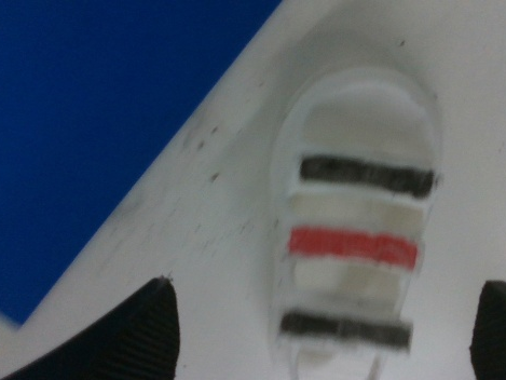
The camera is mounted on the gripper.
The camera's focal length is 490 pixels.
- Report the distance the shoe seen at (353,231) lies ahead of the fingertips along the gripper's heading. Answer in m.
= 0.034
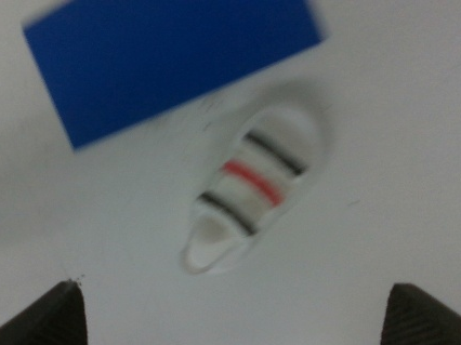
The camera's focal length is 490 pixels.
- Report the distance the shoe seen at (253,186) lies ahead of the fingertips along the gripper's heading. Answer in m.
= 0.148
